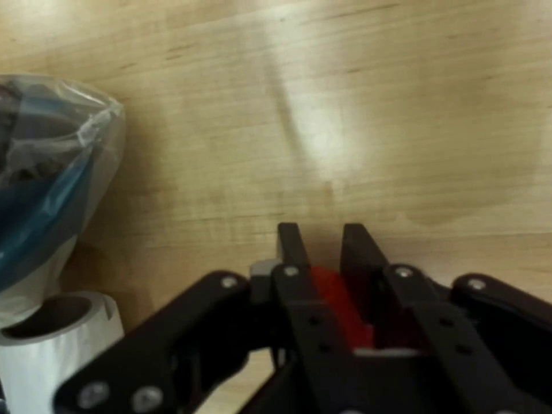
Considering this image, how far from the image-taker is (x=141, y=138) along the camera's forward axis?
20.0 centimetres

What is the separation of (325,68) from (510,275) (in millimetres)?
111

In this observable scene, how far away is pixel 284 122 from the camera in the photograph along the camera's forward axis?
0.595ft

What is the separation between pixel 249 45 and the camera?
0.18 metres

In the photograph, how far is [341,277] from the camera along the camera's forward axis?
176 mm

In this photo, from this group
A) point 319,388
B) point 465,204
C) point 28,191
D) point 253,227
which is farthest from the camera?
point 253,227

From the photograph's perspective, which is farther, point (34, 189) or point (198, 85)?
point (198, 85)

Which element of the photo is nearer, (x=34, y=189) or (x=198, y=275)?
(x=34, y=189)

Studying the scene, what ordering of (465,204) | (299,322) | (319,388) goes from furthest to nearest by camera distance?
(465,204), (299,322), (319,388)

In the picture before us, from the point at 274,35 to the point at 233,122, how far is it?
0.131 ft

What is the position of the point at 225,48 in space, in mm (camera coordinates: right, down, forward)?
(-22, -68, 179)

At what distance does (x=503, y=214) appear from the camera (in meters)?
0.17

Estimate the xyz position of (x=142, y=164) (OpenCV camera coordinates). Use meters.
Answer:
(-0.066, -0.021, 0.203)

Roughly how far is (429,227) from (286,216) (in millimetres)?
60

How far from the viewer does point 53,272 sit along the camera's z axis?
178 mm

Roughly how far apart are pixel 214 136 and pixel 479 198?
0.369ft

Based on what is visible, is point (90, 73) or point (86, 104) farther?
point (90, 73)

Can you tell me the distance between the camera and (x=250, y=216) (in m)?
0.20

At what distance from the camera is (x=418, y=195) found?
6.92 inches

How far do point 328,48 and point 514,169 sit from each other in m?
0.08

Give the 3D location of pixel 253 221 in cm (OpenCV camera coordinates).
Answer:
(-1.1, 0.7, 19.7)

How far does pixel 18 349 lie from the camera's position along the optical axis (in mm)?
184
